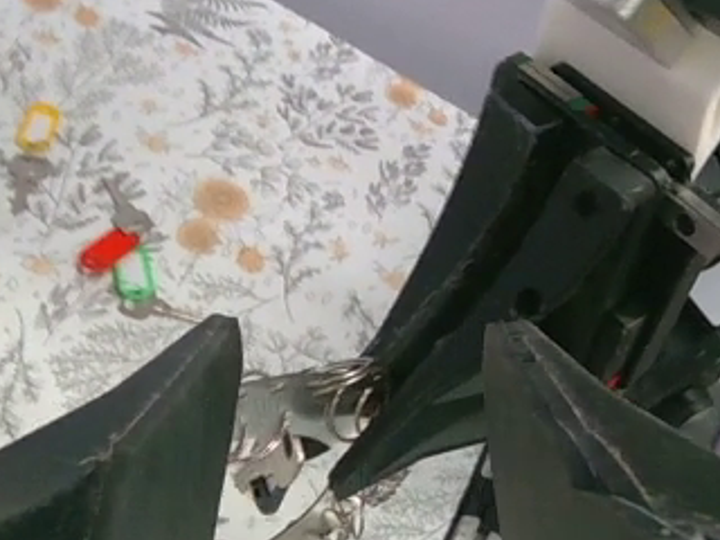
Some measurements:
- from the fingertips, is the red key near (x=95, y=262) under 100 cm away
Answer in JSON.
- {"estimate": true}
